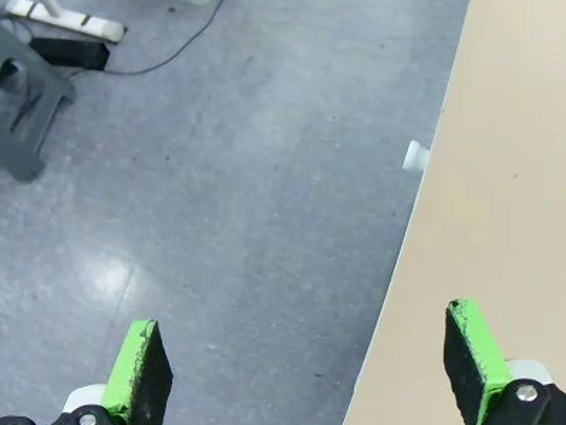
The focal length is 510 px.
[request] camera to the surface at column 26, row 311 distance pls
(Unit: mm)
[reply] 1421 millimeters
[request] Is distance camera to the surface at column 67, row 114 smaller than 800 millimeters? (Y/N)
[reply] N
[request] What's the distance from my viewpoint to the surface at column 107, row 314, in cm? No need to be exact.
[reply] 139 centimeters
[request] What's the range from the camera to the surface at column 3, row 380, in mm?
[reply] 1377 millimeters
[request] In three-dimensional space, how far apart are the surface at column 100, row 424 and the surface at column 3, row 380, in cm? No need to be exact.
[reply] 161 centimeters
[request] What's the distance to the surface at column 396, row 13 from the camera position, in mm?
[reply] 1534 millimeters
